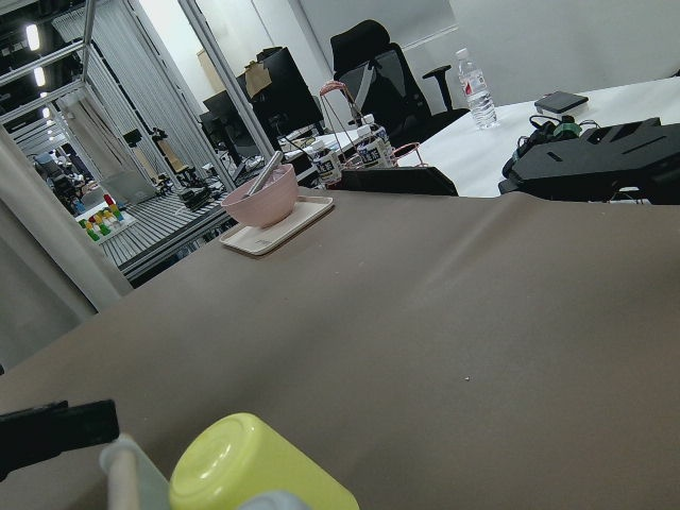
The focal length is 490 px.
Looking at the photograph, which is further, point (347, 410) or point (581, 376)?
point (347, 410)

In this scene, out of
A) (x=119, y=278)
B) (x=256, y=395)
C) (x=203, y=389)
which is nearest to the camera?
(x=256, y=395)

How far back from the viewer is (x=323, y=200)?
1133 millimetres

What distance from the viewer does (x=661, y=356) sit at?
366mm

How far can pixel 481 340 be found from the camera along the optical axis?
1.557 ft

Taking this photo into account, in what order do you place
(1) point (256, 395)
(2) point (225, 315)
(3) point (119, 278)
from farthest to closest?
(3) point (119, 278), (2) point (225, 315), (1) point (256, 395)

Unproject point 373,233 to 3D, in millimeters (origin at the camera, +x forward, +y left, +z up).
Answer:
(842, -55, 35)

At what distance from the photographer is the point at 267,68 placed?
6.915ft

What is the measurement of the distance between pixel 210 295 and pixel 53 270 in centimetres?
96.4

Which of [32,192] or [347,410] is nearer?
[347,410]

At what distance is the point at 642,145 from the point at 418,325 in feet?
1.24

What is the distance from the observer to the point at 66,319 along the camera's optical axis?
5.524ft

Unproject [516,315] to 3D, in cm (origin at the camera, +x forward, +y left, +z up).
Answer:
(48.3, -17.3, -6.1)

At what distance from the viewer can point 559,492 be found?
31.5 centimetres

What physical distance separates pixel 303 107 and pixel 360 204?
1254 millimetres

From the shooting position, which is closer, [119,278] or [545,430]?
[545,430]

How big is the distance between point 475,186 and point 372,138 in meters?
0.26

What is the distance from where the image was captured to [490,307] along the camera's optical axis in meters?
0.51

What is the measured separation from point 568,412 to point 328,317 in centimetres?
35.1

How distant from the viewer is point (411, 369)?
0.49 meters

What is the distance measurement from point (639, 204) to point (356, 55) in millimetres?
2838

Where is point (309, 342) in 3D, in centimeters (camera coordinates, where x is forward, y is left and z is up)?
(62.3, 4.0, -11.3)

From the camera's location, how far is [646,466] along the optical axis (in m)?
0.30
